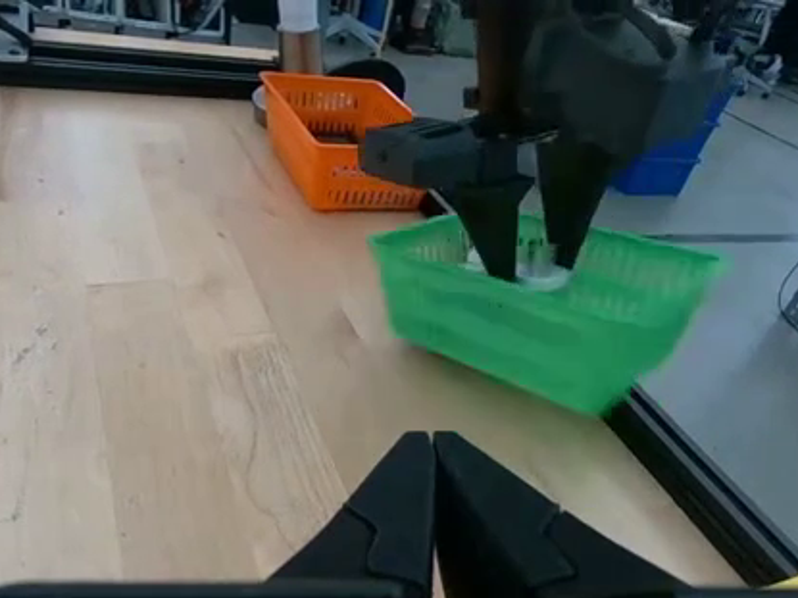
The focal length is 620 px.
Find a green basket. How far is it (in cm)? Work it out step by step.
Location: (572, 339)
Opposite edges: (380, 268), (676, 340)
Span in the image = sqrt((676 - 380)^2 + (340 - 268)^2) = 305 px
Real span ≈ 15.1 cm
Depth = focal length * real span / span in the image = 620 * 15.1 / 305 = 30.7 cm
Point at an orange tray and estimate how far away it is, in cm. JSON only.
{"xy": [316, 104], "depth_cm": 55.3}
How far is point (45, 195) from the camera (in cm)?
41.4
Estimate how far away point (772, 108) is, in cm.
457.4
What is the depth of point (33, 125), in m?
0.489
